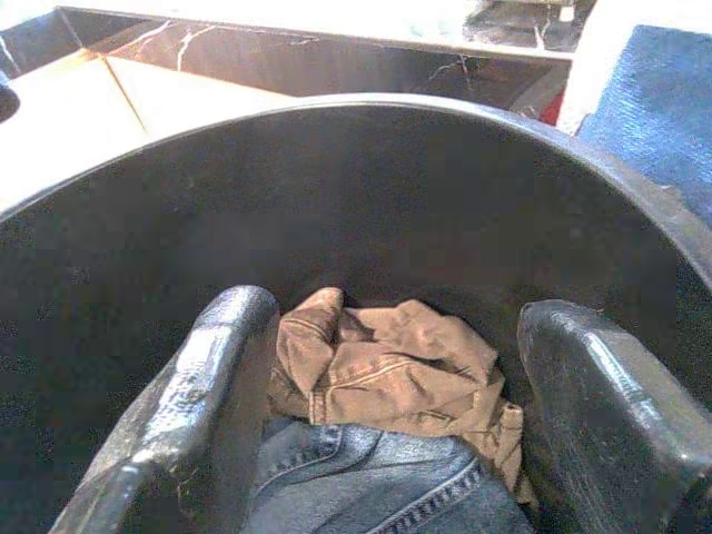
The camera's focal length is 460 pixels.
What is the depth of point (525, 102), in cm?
42.4
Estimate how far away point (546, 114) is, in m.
0.417
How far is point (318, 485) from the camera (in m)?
0.257
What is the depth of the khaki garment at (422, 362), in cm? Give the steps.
Real size: about 7.2 cm
Opposite edges: (398, 431), (439, 315)
Size in the image = sqrt((439 - 398)^2 + (431 - 315)^2) = 123 px
Distance from the camera = focal length * real size / size in the image = 460 * 7.2 / 123 = 26.9 cm
